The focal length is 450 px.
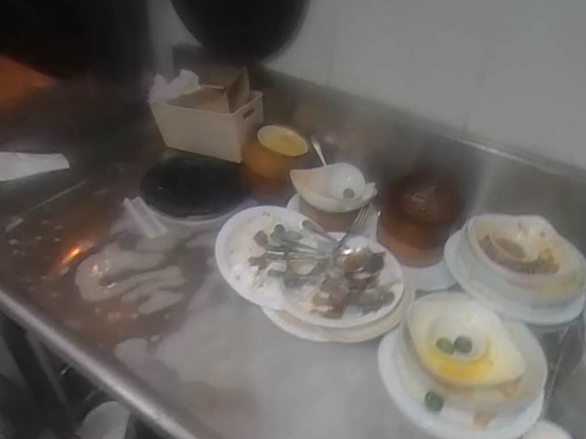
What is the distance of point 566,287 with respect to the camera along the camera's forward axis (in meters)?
0.725

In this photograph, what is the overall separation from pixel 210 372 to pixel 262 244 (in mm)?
269

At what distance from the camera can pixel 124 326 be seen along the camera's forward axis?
0.724 meters

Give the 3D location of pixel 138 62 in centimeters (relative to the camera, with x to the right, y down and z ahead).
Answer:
(-39.0, -39.7, 112.8)

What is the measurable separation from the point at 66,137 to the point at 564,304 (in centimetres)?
137.3

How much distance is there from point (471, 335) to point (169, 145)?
861 mm

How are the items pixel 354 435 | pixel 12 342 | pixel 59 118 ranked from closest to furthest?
pixel 354 435, pixel 12 342, pixel 59 118

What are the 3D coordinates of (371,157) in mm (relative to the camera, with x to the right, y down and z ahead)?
(191, -149, 1079)

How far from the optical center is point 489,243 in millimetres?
802

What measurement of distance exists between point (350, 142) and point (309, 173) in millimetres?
143

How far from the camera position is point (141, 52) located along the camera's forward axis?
1108mm

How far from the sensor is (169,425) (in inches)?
21.60

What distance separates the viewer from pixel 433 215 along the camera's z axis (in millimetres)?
903

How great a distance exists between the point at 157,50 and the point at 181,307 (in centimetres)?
64.2

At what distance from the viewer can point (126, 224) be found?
3.021ft

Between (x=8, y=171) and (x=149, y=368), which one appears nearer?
(x=149, y=368)

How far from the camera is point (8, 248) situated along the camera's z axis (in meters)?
0.842

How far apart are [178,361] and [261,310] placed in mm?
155

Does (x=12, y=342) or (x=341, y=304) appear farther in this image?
(x=12, y=342)

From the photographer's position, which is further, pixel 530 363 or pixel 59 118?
pixel 59 118

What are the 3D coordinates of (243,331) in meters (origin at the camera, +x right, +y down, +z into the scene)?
(-0.081, 0.183, 0.726)

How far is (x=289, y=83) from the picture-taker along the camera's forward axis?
3.372 ft

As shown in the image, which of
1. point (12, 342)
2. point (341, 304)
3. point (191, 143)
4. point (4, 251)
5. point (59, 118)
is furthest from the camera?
point (59, 118)
